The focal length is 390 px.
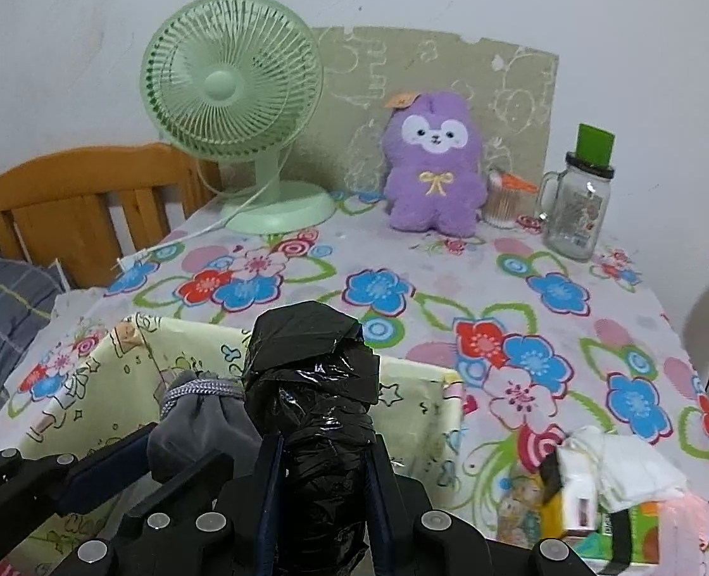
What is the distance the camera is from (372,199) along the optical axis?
62.0cm

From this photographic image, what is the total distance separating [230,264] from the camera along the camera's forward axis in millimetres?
447

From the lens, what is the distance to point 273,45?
35.4cm

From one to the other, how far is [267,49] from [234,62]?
0.04 m

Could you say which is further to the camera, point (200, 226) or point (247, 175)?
point (247, 175)

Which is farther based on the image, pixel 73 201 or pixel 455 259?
pixel 73 201

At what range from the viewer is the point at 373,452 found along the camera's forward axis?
0.328 ft

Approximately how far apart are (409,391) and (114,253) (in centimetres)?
83.8

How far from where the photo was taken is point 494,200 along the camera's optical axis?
0.53 meters

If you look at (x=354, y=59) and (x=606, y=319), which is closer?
(x=606, y=319)

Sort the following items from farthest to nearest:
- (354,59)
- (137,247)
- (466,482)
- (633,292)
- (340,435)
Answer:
(137,247) → (354,59) → (633,292) → (466,482) → (340,435)

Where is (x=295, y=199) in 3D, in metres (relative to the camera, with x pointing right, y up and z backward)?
(-0.083, 0.132, -0.559)

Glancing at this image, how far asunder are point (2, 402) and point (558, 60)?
117.1 cm

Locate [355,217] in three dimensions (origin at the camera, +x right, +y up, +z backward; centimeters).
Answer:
(0.2, 10.2, -55.8)

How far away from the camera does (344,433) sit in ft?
0.33

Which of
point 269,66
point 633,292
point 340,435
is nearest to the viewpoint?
point 340,435

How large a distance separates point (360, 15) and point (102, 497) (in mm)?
634

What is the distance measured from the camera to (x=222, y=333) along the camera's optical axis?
19.5 cm

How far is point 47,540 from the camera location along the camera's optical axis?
0.12 metres

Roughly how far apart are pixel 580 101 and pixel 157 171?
731 mm

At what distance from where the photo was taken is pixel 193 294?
0.40m

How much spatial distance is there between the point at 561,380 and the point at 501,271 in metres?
0.17

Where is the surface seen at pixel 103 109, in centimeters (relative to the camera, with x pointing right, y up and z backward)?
(-48.3, 38.3, -60.6)
